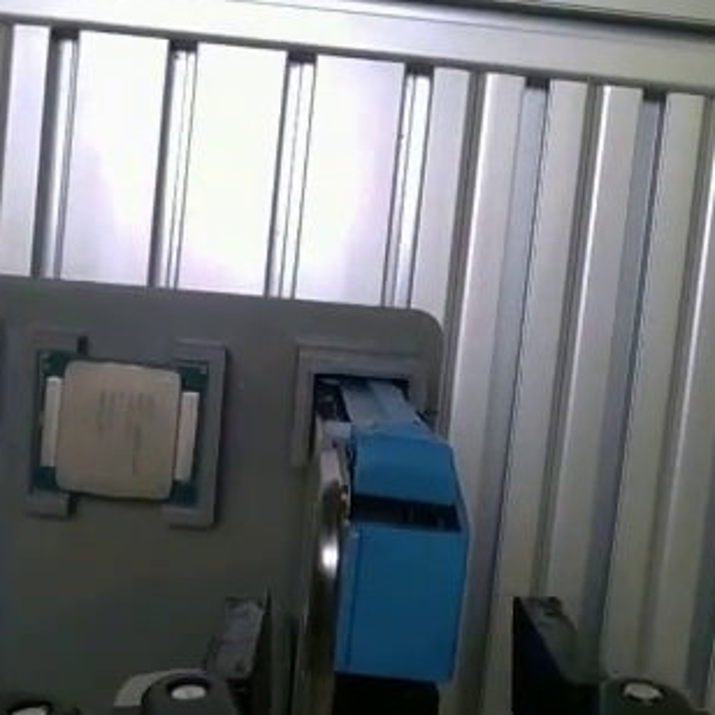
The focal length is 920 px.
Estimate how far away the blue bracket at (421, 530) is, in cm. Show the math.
Physical span ≈ 2.1 cm
Opposite edges: (348, 530), (468, 531)
Apparent span = sqrt((468 - 348)^2 + (531 - 530)^2) = 120 px
Depth = focal length * physical span / apparent span = 920 * 2.1 / 120 = 16.1 cm
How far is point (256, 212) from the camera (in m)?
0.302
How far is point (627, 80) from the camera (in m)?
0.303
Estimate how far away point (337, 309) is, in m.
0.298
